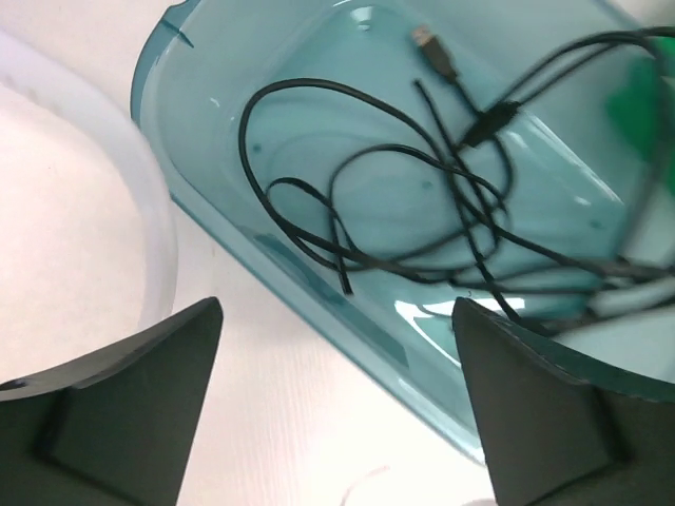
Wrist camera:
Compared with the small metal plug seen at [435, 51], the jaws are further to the left in the image.
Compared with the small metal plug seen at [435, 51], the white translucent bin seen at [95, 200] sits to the left in the photo.
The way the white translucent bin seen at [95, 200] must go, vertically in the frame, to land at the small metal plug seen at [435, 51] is up.
